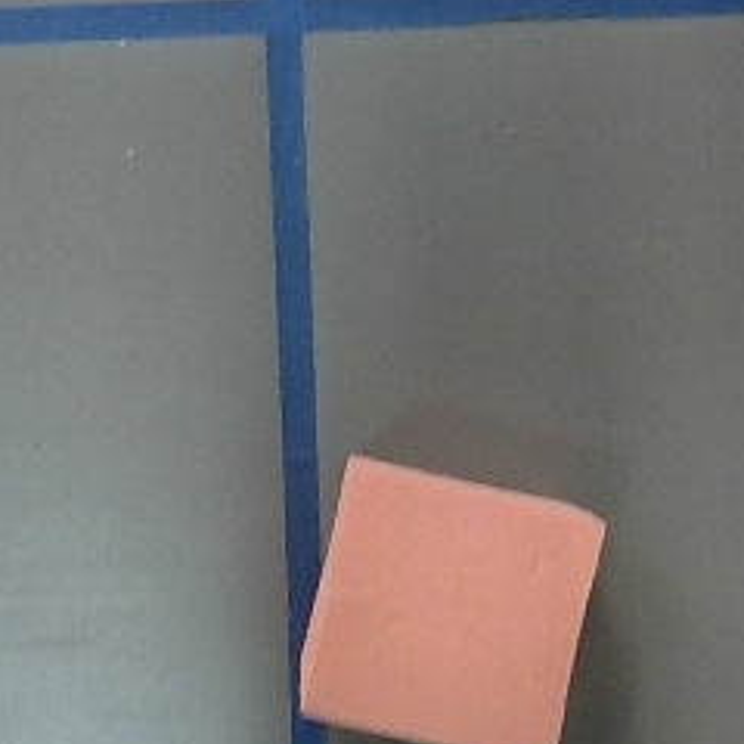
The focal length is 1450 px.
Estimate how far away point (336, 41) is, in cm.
38.9
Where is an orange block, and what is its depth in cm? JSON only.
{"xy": [460, 584], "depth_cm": 34.0}
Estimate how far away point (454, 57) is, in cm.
38.8
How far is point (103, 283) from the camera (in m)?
0.395
